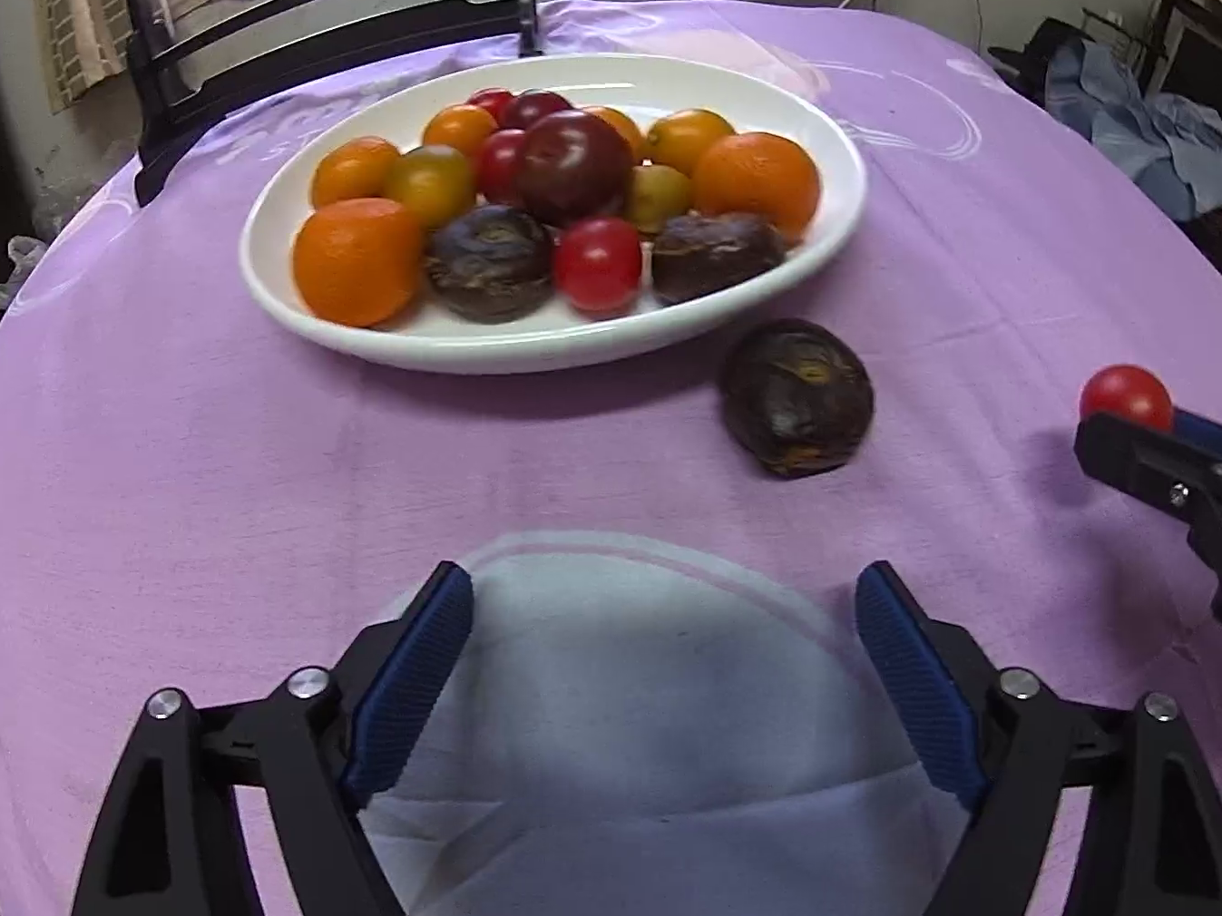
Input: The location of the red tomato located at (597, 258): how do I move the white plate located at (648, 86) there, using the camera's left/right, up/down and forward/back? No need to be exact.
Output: left 1cm, down 14cm, back 12cm
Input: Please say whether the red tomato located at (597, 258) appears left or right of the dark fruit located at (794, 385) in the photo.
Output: left
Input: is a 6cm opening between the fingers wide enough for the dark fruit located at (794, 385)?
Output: yes
